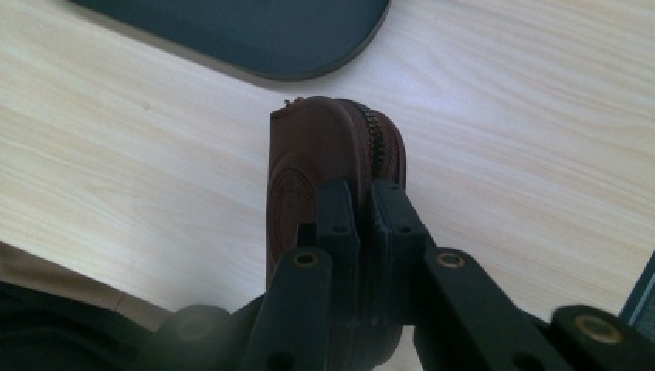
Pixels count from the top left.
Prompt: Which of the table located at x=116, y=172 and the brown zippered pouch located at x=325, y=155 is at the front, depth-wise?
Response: The brown zippered pouch.

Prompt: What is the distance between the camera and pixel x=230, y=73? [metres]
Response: Around 0.250 metres.

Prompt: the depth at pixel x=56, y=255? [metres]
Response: Around 0.277 metres.

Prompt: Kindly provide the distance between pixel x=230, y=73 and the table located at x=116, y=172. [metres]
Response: Around 0.121 metres.

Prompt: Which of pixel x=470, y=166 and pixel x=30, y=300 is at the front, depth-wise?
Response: Pixel x=470, y=166.

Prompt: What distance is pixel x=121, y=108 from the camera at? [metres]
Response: Around 0.259 metres.

